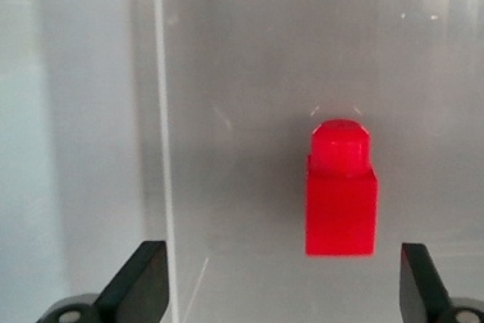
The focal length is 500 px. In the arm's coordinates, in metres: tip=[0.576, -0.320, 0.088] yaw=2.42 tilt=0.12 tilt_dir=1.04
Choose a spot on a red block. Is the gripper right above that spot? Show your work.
Red block: pixel (342, 183)
Where the gripper would land: (289, 177)
Gap right in the image ≈ 0.025 m
Gap up in the image ≈ 0.011 m
Image right, in the arm's axes = (cos(yaw), sin(yaw)) = (cos(2.42), sin(2.42)) = (-0.751, 0.661)
Image up, in the arm's axes = (-sin(yaw), cos(yaw)) = (-0.661, -0.751)
Move = gap right × image right + gap up × image up = 0.025 × (-0.751, 0.661) + 0.011 × (-0.661, -0.751) = (-0.026, 0.008) m
Target = tip + move = (0.576, -0.320) + (-0.026, 0.008) = (0.550, -0.312) m
Length of the move = √((-0.026)² + 0.008²) = 0.027 m
Lined up (within 0.02 m)? 0.027 ≥ 0.02, so no
